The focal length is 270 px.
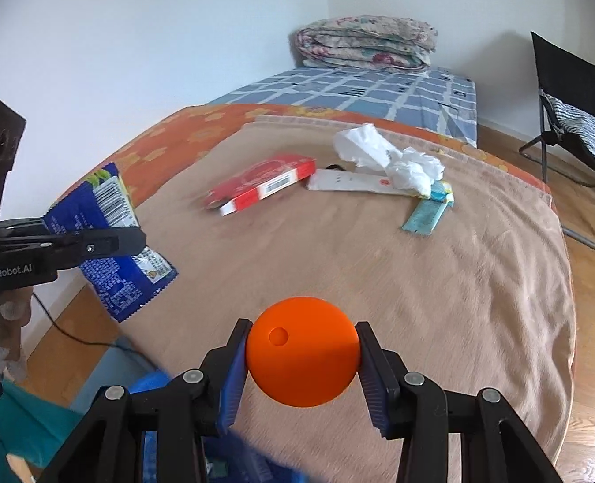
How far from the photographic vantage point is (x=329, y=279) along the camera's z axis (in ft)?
0.907

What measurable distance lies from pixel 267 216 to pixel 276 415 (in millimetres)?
241

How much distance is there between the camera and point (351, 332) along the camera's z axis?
10.2cm

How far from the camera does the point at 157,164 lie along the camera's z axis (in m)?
0.564

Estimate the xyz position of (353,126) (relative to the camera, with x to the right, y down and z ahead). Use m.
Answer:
(0.115, -0.237, 0.515)

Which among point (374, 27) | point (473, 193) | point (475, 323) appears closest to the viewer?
point (475, 323)

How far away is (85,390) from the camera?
47.1 centimetres

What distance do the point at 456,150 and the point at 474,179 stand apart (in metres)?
0.155

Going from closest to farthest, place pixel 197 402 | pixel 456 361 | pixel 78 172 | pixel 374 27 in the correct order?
pixel 197 402, pixel 456 361, pixel 78 172, pixel 374 27

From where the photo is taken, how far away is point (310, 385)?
0.093m

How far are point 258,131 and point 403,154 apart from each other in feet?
1.095

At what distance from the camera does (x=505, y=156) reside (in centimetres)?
108.6

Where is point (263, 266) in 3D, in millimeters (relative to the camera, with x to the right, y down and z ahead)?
(-38, 27, 297)

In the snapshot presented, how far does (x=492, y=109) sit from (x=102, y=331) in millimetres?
2253

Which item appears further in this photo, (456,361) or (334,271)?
(334,271)

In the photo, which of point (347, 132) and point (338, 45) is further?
point (338, 45)

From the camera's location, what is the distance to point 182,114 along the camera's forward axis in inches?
33.40

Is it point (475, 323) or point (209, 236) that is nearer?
point (475, 323)

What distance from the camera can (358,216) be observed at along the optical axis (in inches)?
13.20

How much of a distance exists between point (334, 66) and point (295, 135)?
3.593 feet

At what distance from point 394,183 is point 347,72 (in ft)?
3.773

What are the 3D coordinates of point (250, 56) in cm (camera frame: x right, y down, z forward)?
(-23.0, -90.5, 108.6)

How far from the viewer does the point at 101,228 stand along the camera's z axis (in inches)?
5.59
